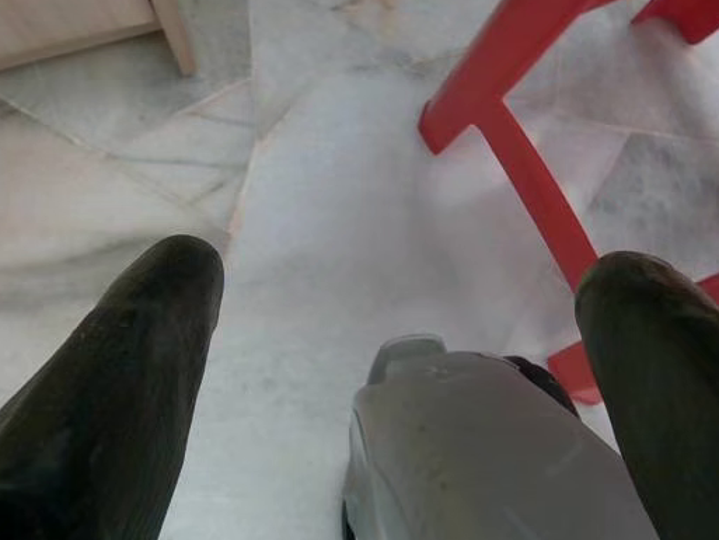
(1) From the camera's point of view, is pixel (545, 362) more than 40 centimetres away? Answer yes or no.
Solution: Yes.
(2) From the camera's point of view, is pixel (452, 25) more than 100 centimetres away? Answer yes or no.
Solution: No.
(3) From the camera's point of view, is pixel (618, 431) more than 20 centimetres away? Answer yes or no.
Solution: No.
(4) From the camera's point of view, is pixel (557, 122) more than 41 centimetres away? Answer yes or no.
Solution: Yes.
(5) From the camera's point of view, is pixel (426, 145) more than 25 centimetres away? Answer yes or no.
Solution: Yes.
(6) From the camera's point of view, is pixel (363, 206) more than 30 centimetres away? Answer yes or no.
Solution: Yes.
